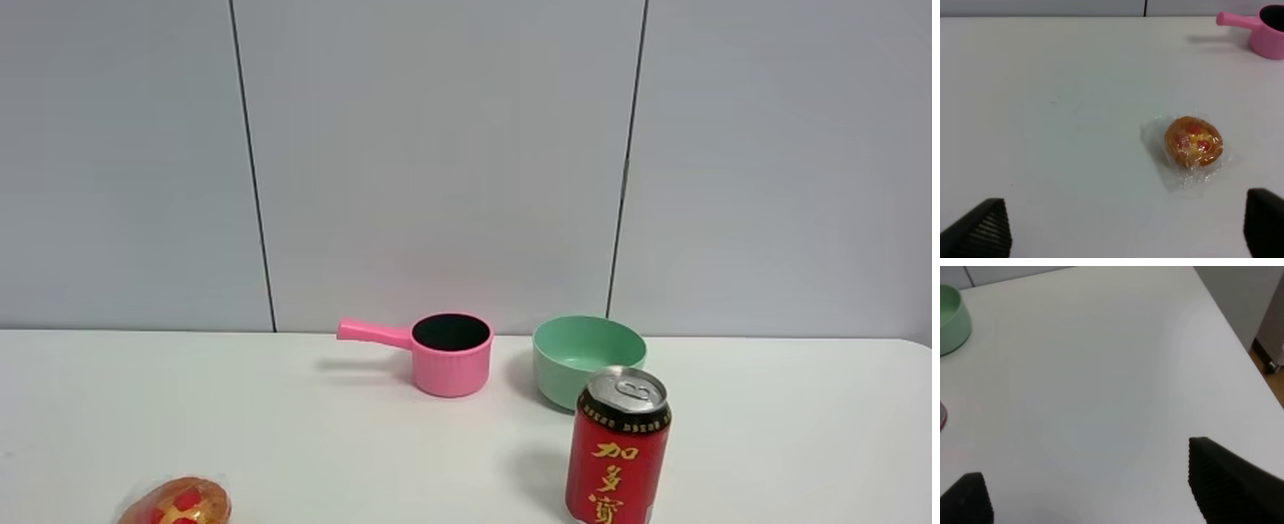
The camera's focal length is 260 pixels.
### How far apart are the jaw tips and the wrapped pastry at (1193, 142) in mm?
274

